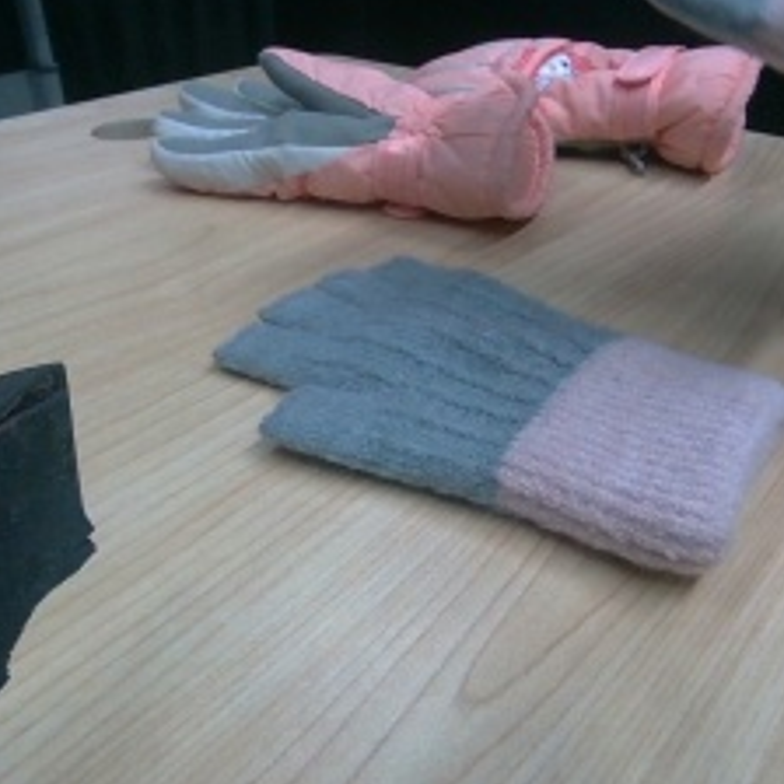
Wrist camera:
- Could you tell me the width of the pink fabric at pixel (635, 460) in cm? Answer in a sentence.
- To fit around the pink fabric at pixel (635, 460), the fingers should spread 5.0 cm.
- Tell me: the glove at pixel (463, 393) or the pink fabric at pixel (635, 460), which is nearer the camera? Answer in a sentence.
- Checking the glove at pixel (463, 393) against the pink fabric at pixel (635, 460), the one with less depth is the pink fabric.
